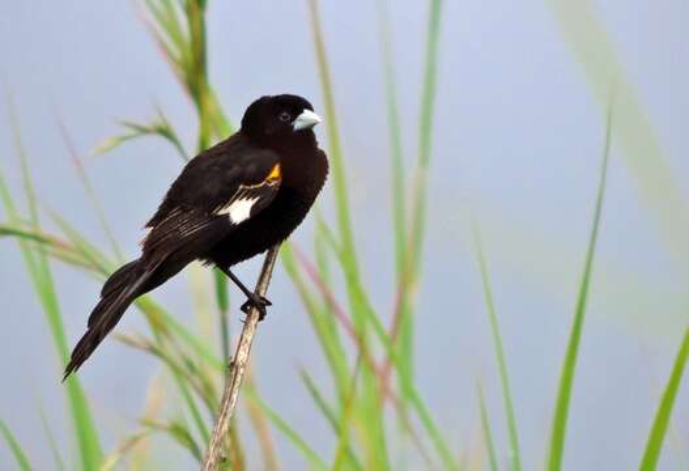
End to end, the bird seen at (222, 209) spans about 15.5cm.
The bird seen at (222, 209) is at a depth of 68.5cm.
